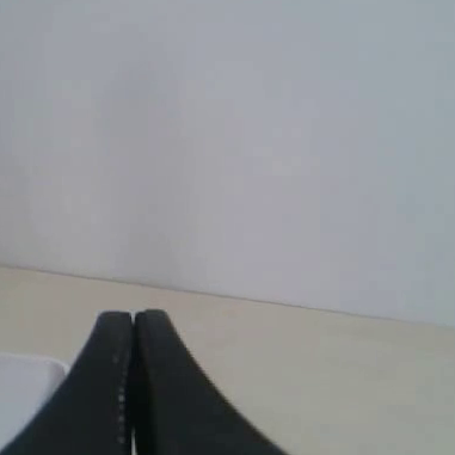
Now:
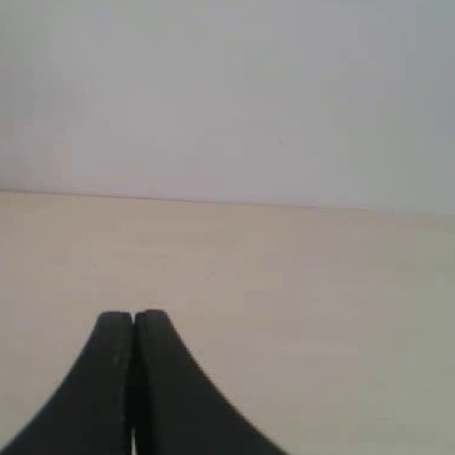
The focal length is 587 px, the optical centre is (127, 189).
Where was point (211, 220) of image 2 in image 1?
[374, 340]
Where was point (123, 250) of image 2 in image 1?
[277, 370]
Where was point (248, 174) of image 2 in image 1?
[418, 291]
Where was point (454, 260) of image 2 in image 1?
out of view
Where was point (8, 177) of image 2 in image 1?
[160, 273]
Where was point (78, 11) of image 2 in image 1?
[237, 123]
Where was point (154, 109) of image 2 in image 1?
[312, 218]
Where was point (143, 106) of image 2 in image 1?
[301, 215]
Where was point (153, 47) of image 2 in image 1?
[314, 158]
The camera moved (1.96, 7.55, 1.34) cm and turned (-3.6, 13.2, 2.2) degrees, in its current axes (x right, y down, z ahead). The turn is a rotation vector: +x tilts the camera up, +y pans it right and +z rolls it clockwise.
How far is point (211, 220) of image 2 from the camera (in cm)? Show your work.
In image 1: (374, 340)
Lens distortion: small
Without the rotation = (374, 340) rotated by (3.6, -13.2, -2.2) degrees = (229, 286)
Parallax in y = 286 - 220 = 66 px
Pixels from centre = 286 - 189 = 97 px
Depth = (focal length · move down - pixels from centre · move ahead) / parallax = (587 · 7.55 - 97 · 1.34) / 66 = (4431.85 - 129.98) / 66 = 4301.87 / 66 = 65.2 cm
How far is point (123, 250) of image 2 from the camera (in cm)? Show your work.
In image 1: (277, 370)
Lens distortion: small
Without the rotation = (277, 370) rotated by (3.6, -13.2, -2.2) degrees = (143, 322)
Parallax in y = 322 - 250 = 72 px
Pixels from centre = 322 - 189 = 133 px
Depth = (focal length · move down - pixels from centre · move ahead) / parallax = (587 · 7.55 - 133 · 1.34) / 72 = (4431.85 - 178.22) / 72 = 4253.63 / 72 = 59.1 cm
